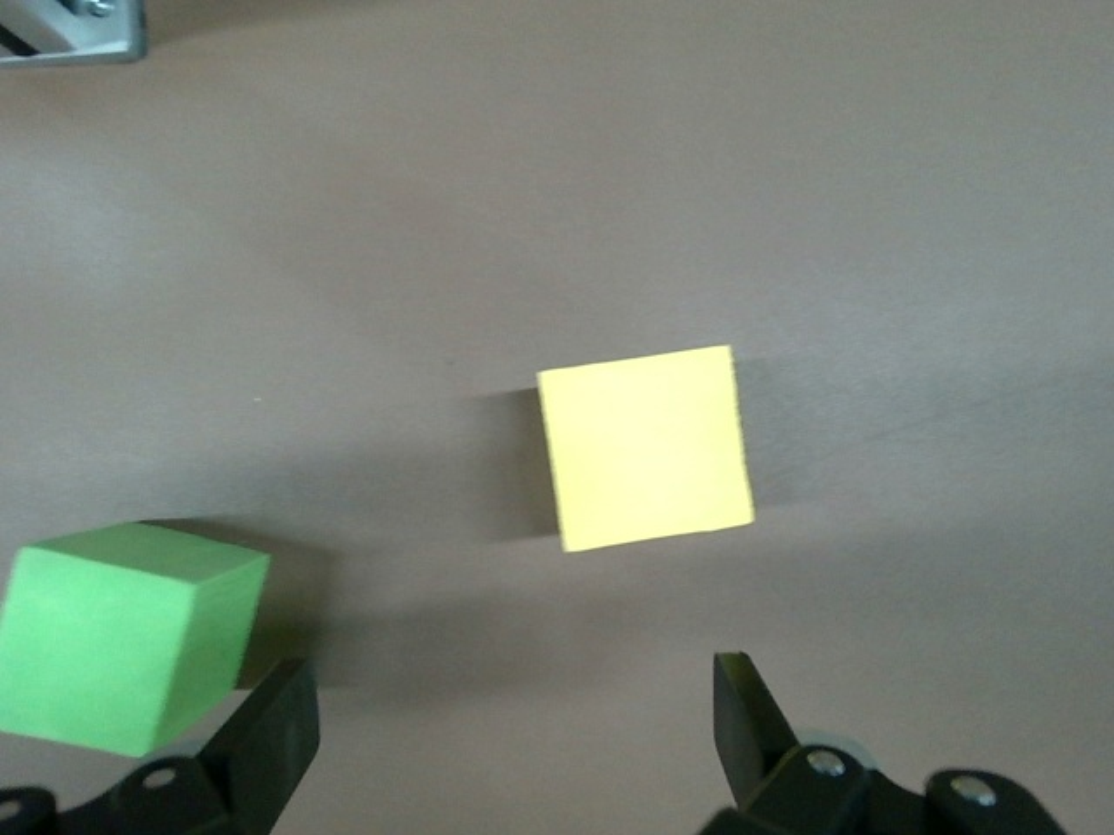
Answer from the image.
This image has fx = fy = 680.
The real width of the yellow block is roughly 63 mm.
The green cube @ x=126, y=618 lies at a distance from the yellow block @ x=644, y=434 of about 180 mm.
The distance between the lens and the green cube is 218 mm.
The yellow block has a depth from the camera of 221 mm.
